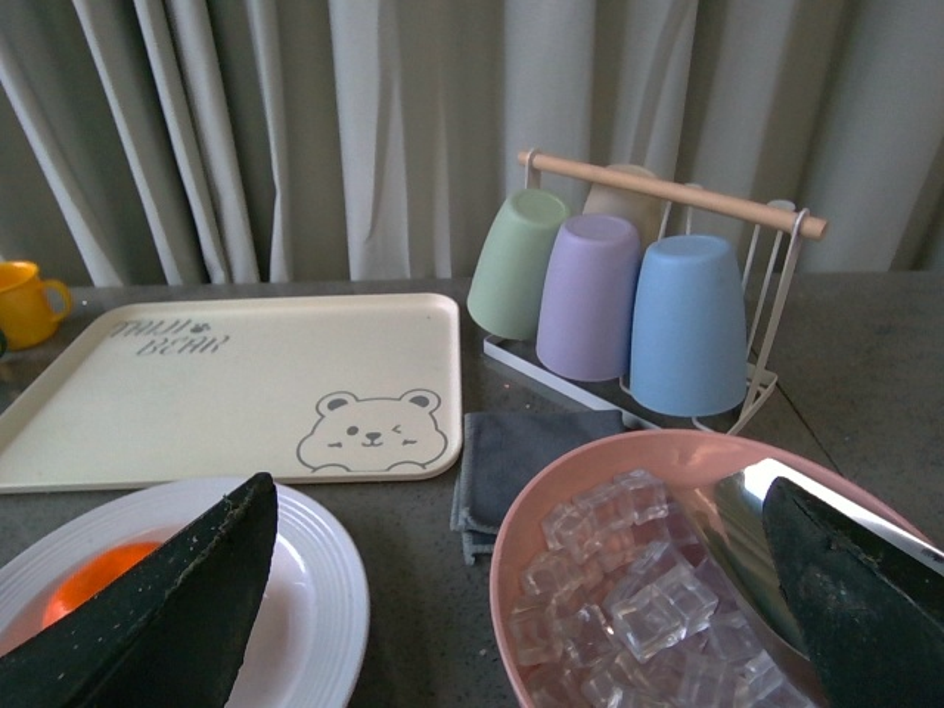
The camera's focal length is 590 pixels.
My camera shows the orange near [115, 561]; should I move up or down in this frame to point straight at it? Answer: down
find the forward offset of the orange near [115, 561] from the fingertips along the approach axis
In inches, please. A rough figure will do. Digits only. Answer: 5
From where this photo was taken, how far away is the cup rack near [775, 220], in inches? A rough figure will do. Digits only. Answer: 15
